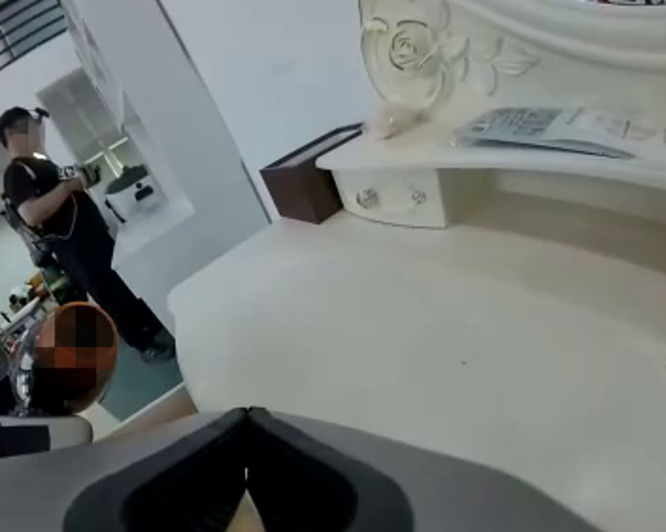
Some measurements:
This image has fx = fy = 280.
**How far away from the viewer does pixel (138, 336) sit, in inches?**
Pixel (138, 336) sits about 51.9 in away.

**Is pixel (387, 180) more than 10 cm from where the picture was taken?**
yes

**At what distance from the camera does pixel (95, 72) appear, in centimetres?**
Looks like 84.3 cm.

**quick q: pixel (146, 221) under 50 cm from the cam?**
no

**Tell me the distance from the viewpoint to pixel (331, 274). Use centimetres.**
Around 31.6 cm.

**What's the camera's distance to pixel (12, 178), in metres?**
Pixel (12, 178) sits about 0.700 m away.

